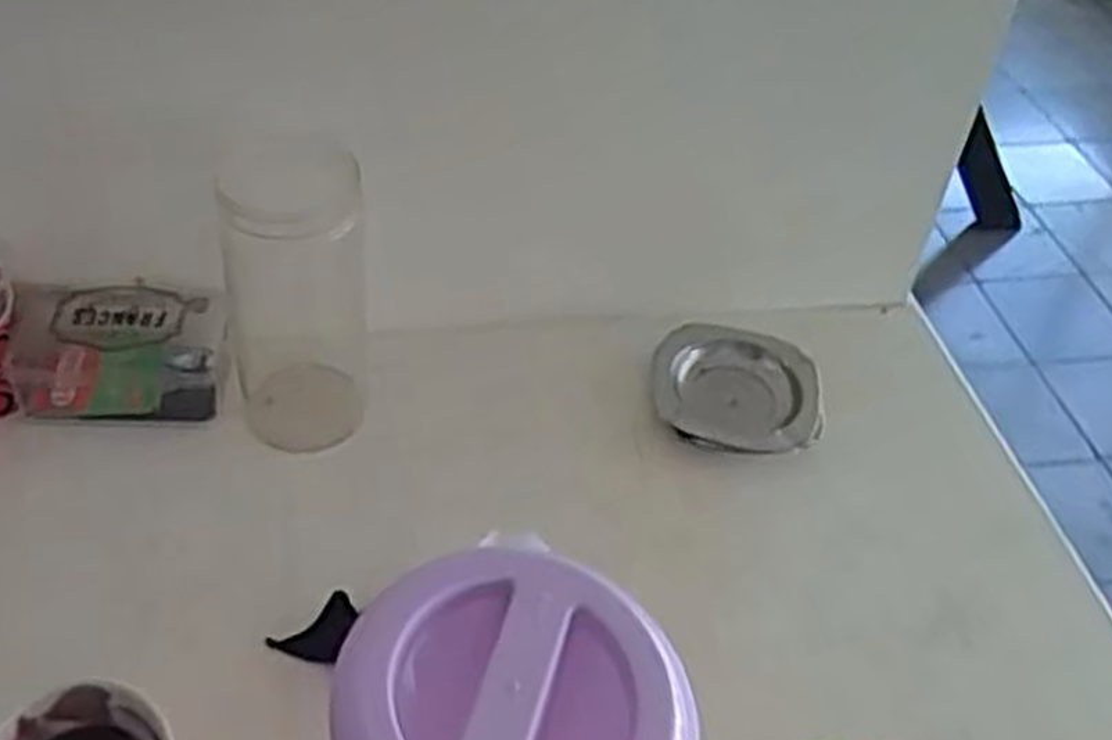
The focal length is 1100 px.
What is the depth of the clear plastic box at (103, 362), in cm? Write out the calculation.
Endpoints: (7, 354), (223, 357)
Real size ≈ 15.5 cm
Apparent size = √((223 - 7)² + (357 - 354)²) = 216 px
Depth = focal length × real size / apparent size = 1100 × 15.5 / 216 = 78.9 cm
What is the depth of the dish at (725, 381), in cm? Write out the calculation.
Endpoints: (649, 386), (820, 386)
Real size ≈ 12.5 cm
Apparent size = 820 - 649 = 171 px
Depth = focal length × real size / apparent size = 1100 × 12.5 / 171 = 80.4 cm
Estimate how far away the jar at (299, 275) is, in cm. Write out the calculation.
Endpoints: (285, 139), (309, 452)
Real size ≈ 21.2 cm
Apparent size = √((309 - 285)² + (452 - 139)²) = 314 px
Depth = focal length × real size / apparent size = 1100 × 21.2 / 314 = 74.3 cm
